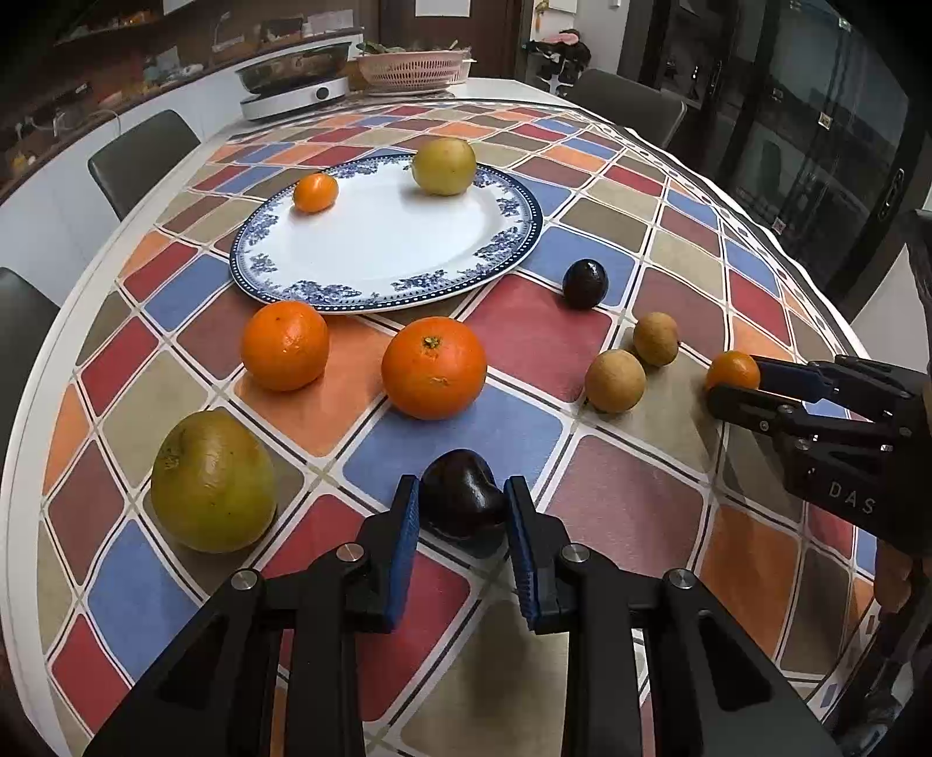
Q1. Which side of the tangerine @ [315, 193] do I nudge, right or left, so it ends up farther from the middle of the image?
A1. right

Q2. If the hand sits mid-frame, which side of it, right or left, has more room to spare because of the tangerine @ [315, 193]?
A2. right

